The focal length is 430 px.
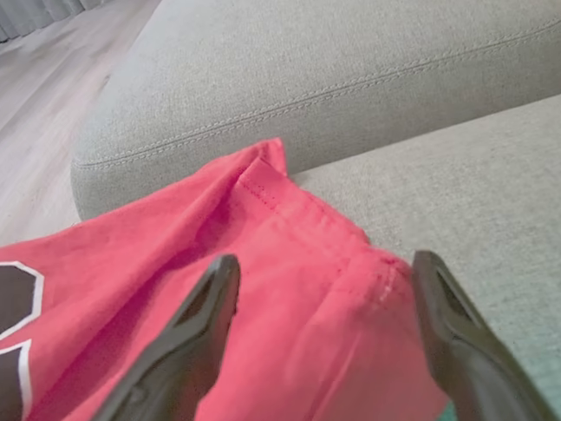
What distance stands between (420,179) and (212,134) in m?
0.248

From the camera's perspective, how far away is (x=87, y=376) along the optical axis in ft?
0.469

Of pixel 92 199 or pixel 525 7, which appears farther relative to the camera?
pixel 92 199

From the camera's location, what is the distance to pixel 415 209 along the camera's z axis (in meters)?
0.177

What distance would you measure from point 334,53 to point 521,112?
203 mm

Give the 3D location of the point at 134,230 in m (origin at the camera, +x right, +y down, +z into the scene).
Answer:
(-0.068, 0.010, 0.208)

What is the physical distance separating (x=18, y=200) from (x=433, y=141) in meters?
1.282

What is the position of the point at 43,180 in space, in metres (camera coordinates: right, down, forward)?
(-0.664, -0.081, 1.267)

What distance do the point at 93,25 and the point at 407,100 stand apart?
9.447 feet

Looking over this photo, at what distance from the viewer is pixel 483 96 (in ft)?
1.173

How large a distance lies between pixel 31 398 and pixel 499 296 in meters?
0.146

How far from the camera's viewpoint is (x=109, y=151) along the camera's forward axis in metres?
0.428

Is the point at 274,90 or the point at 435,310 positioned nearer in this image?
the point at 435,310

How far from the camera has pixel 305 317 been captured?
5.37 inches

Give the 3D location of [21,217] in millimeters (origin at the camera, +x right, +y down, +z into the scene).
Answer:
(-662, 19, 1150)

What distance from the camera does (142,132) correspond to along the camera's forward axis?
0.423 metres

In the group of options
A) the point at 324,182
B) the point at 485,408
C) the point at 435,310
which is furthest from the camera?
the point at 324,182

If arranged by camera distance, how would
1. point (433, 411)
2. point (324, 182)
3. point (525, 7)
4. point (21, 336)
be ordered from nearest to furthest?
point (433, 411) → point (21, 336) → point (324, 182) → point (525, 7)

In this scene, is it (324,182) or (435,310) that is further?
(324,182)

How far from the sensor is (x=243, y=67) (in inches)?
16.64

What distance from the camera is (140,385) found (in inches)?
2.85

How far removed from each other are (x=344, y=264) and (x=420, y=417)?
60 millimetres

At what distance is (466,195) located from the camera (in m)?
0.174
